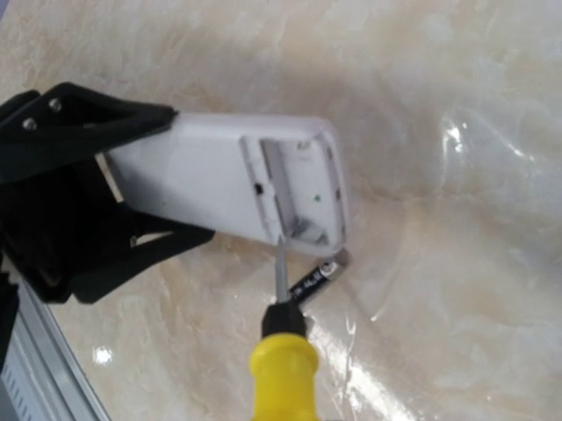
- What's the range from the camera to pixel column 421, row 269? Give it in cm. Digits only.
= 19.7
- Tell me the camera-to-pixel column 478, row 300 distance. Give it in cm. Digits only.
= 18.1
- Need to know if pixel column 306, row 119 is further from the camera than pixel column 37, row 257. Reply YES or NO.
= NO
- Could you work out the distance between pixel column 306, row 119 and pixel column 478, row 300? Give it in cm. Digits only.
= 10.8
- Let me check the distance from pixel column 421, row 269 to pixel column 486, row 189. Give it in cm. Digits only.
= 4.6
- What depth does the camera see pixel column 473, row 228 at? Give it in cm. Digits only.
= 18.5
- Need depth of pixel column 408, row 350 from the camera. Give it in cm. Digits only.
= 19.6
